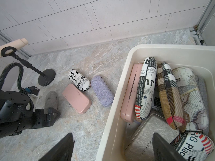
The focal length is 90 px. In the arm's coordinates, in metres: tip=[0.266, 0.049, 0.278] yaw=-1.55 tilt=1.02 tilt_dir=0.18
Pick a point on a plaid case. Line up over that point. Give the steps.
Plaid case: pixel (169, 95)
Spot straight below the gripper: (128, 140)
Gap right in the image ~ 0.102 m
Gap up in the image ~ 0.078 m
Image right, in the arm's axes = (cos(yaw), sin(yaw)) = (cos(-1.55), sin(-1.55)) = (0.021, -1.000)
Image up, in the arm's axes = (-sin(yaw), cos(yaw)) = (1.000, 0.021)
Move = gap right * image right + gap up * image up = 0.102 * (0.021, -1.000) + 0.078 * (1.000, 0.021) = (0.080, -0.100) m
Goal = tip + move = (0.266, 0.049) + (0.080, -0.100) = (0.346, -0.051) m
Length of the move = sqrt(0.080**2 + (-0.100)**2) = 0.128 m
Lined up before moving (within 0.02 m)? 0.128 >= 0.02, so no
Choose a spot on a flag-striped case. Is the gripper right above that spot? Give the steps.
Flag-striped case: pixel (147, 89)
Spot straight below the gripper: (128, 140)
Gap right in the image ~ 0.059 m
Gap up in the image ~ 0.096 m
Image right, in the arm's axes = (cos(yaw), sin(yaw)) = (cos(-1.55), sin(-1.55)) = (0.021, -1.000)
Image up, in the arm's axes = (-sin(yaw), cos(yaw)) = (1.000, 0.021)
Move = gap right * image right + gap up * image up = 0.059 * (0.021, -1.000) + 0.096 * (1.000, 0.021) = (0.097, -0.057) m
Goal = tip + move = (0.266, 0.049) + (0.097, -0.057) = (0.363, -0.008) m
Length of the move = sqrt(0.097**2 + (-0.057)**2) = 0.113 m
Lined up (within 0.02 m)? 0.113 >= 0.02, so no
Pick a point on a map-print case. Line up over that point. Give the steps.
Map-print case: pixel (191, 97)
Spot straight below the gripper: (128, 140)
Gap right in the image ~ 0.156 m
Gap up in the image ~ 0.081 m
Image right, in the arm's axes = (cos(yaw), sin(yaw)) = (cos(-1.55), sin(-1.55)) = (0.021, -1.000)
Image up, in the arm's axes = (-sin(yaw), cos(yaw)) = (1.000, 0.021)
Move = gap right * image right + gap up * image up = 0.156 * (0.021, -1.000) + 0.081 * (1.000, 0.021) = (0.084, -0.154) m
Goal = tip + move = (0.266, 0.049) + (0.084, -0.154) = (0.350, -0.105) m
Length of the move = sqrt(0.084**2 + (-0.154)**2) = 0.175 m
Lined up before moving (within 0.02 m)? 0.175 >= 0.02, so no
